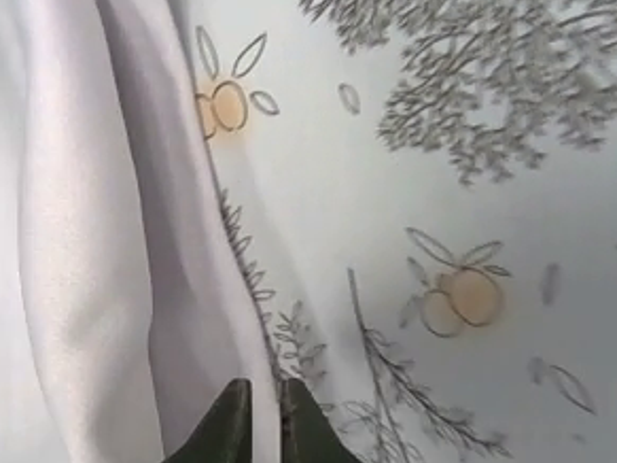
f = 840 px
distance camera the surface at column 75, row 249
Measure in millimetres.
148
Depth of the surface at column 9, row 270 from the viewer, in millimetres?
185
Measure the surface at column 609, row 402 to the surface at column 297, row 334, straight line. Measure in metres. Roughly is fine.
0.06
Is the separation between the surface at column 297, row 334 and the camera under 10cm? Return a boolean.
false
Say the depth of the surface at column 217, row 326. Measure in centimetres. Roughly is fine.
18
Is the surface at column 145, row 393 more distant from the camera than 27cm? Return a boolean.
false
